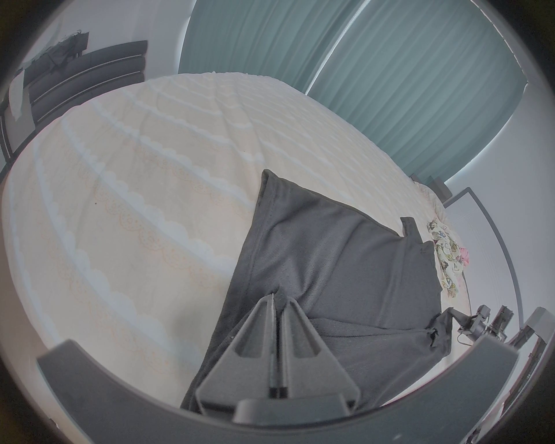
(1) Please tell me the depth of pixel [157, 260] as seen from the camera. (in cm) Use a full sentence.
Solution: The distance from the camera to pixel [157, 260] is 10.3cm.
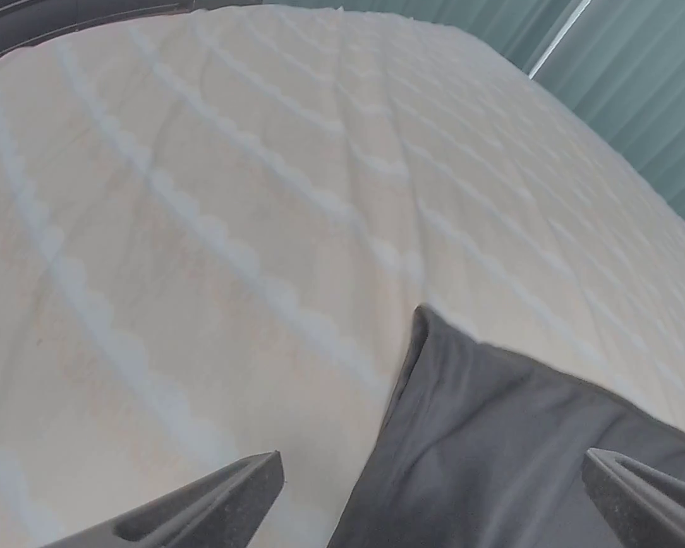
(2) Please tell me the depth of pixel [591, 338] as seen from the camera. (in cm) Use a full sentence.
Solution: The distance from the camera to pixel [591, 338] is 23.8cm.
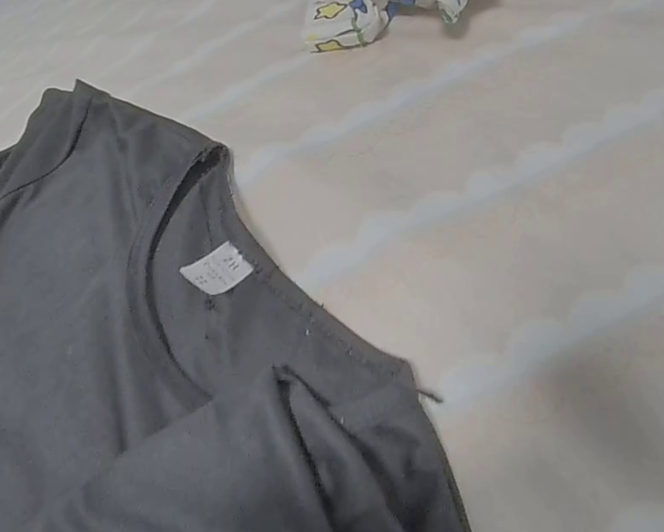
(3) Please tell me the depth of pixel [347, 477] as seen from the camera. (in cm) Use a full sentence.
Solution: The distance from the camera to pixel [347, 477] is 15.2cm.
